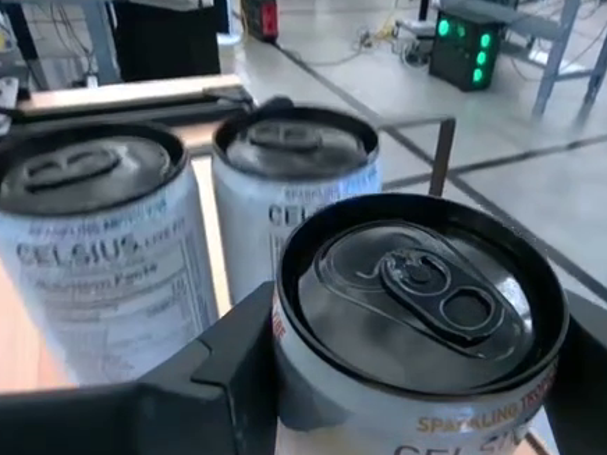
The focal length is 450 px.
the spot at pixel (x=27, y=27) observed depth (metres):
2.61
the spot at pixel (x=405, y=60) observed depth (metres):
3.52
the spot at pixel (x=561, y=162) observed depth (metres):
2.27
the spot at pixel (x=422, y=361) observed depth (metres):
0.07
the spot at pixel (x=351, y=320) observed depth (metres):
0.08
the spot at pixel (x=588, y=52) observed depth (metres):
3.15
